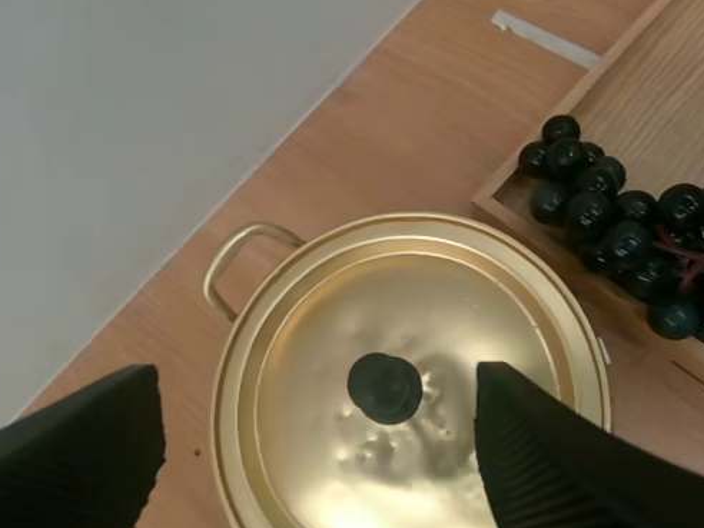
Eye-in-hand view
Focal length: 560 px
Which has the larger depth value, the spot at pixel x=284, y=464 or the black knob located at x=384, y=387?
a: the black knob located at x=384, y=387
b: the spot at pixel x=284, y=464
b: the spot at pixel x=284, y=464
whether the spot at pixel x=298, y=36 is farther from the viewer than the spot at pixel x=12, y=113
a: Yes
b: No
a: Yes
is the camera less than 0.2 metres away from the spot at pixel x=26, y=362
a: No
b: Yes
a: No
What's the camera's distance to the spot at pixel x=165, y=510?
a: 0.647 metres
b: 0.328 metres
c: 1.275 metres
b: 0.328 metres
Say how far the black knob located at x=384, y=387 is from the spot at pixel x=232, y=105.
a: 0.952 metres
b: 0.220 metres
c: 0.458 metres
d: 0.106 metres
b: 0.220 metres
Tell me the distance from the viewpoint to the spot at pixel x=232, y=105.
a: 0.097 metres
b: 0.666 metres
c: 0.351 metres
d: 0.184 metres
c: 0.351 metres
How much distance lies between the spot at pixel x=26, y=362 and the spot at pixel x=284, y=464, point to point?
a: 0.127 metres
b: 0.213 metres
b: 0.213 metres
